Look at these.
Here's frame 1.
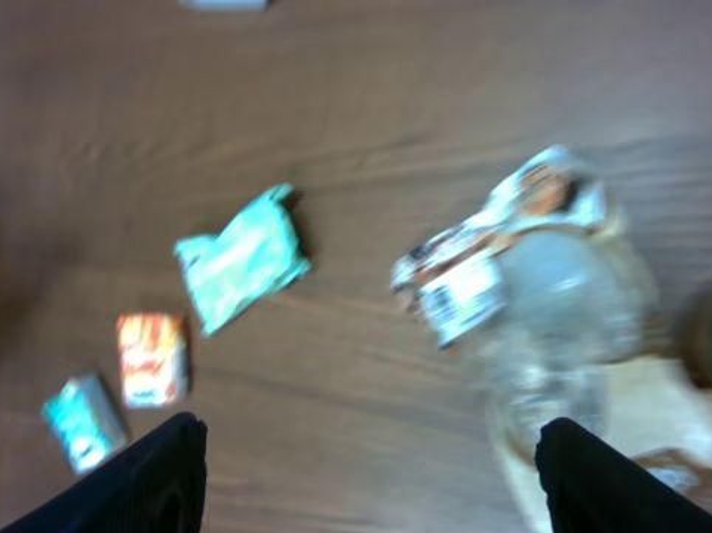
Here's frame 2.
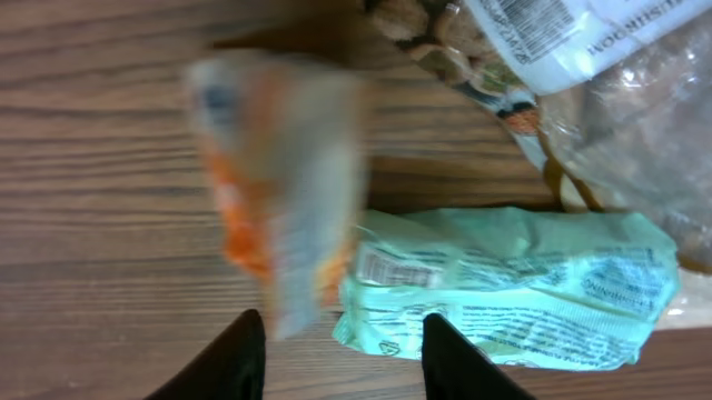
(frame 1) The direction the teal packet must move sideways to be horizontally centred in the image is right.
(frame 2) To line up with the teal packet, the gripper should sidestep right.
